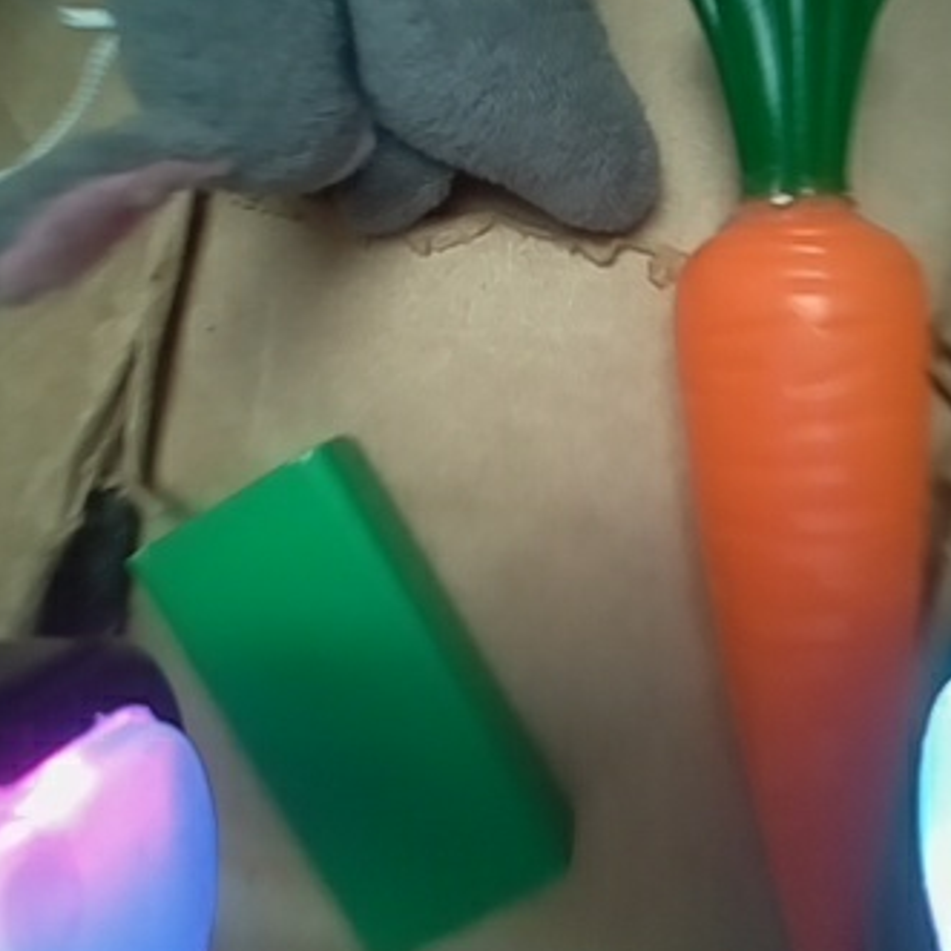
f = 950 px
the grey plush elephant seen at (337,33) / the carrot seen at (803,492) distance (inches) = 2.7
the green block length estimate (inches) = 2.4
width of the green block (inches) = 1.2
